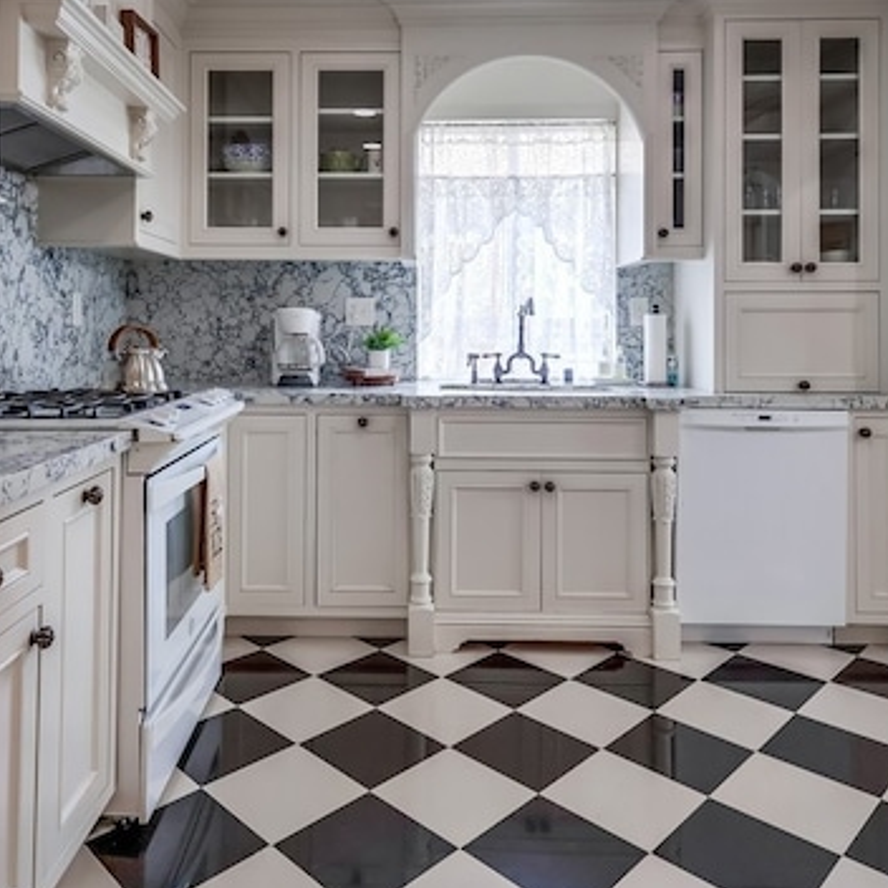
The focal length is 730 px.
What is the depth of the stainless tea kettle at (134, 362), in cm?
220.1
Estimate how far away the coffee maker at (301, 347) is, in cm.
288.7
